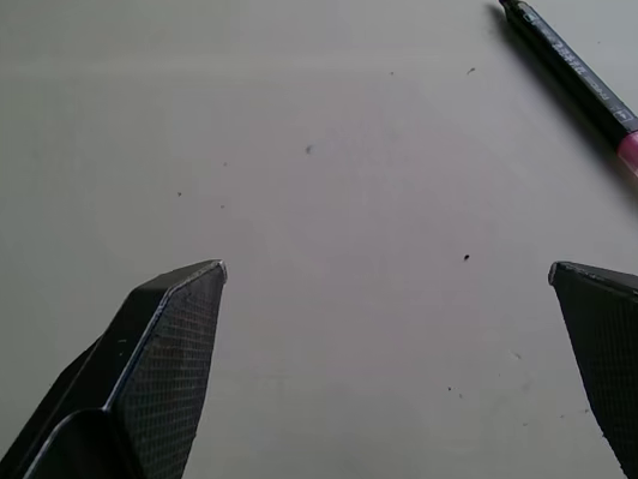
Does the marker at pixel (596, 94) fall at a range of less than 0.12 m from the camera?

no

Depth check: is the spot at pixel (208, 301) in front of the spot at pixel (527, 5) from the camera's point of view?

yes

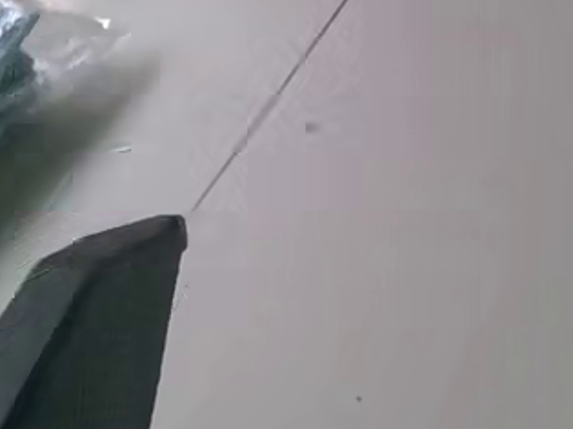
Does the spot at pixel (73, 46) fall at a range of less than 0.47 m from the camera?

yes

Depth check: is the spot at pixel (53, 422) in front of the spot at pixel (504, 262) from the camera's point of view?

yes

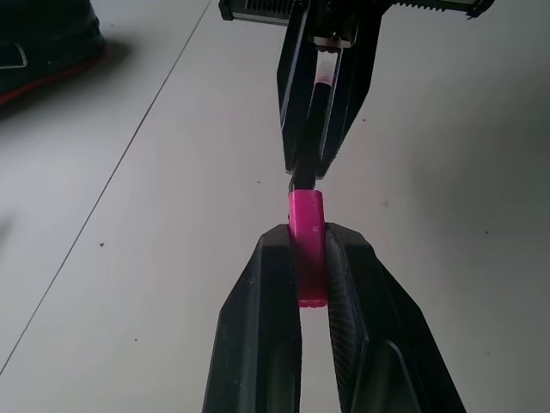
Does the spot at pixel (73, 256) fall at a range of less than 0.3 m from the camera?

yes

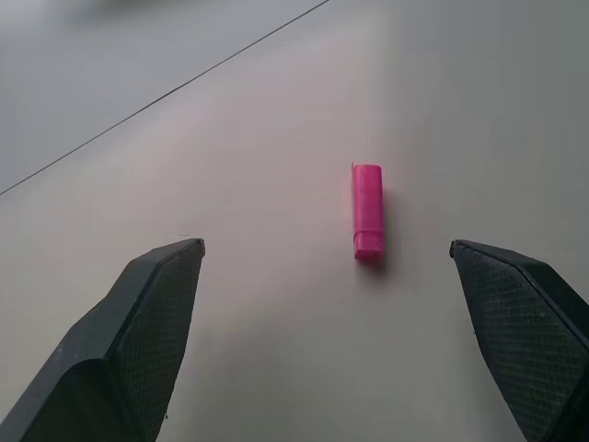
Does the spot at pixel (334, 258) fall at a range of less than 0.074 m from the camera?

no

